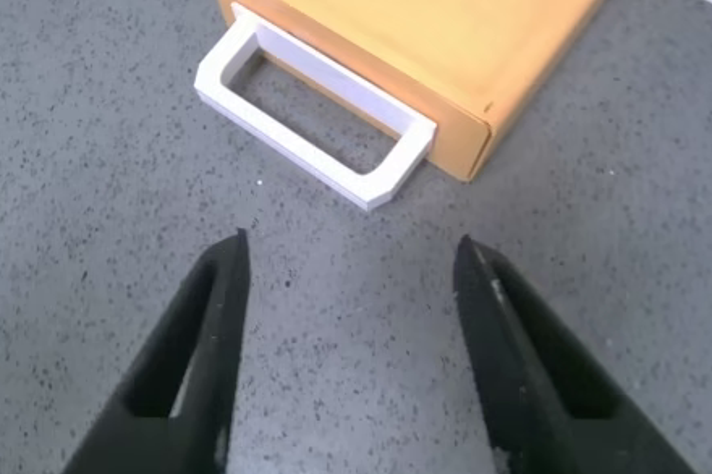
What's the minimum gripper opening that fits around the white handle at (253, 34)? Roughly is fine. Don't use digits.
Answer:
sixty millimetres
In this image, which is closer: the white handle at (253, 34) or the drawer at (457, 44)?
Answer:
the drawer
